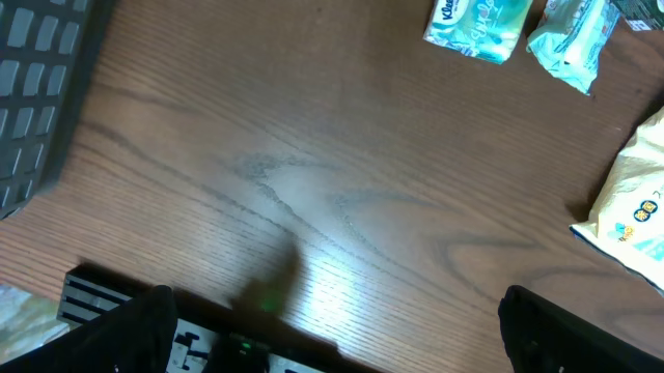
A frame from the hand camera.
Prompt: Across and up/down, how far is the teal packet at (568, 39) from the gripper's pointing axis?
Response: Right: 182 millimetres / up: 61 millimetres.

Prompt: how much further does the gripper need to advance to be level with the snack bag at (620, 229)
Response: 193 millimetres.

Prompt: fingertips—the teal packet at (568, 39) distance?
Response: 286 millimetres.

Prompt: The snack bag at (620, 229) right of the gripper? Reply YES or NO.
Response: YES.

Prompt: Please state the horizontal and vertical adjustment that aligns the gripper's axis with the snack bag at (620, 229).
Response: Right: 269 millimetres / down: 100 millimetres.

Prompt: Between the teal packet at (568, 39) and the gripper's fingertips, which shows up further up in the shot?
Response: The teal packet at (568, 39).

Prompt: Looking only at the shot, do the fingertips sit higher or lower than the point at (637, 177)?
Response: Lower.

